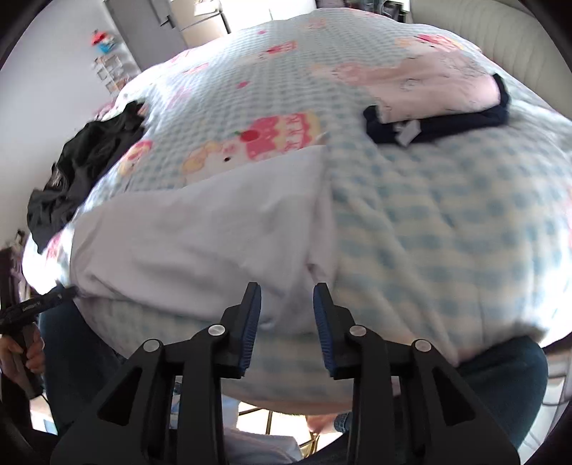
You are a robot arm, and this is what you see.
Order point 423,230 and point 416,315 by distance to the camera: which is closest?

point 416,315

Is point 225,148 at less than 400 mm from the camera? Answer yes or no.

yes

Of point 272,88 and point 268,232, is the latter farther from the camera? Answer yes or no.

no

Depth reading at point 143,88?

816 mm

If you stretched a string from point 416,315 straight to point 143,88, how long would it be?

1402 mm

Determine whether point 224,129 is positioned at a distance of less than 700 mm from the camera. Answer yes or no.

yes

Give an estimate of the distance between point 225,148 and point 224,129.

63 mm

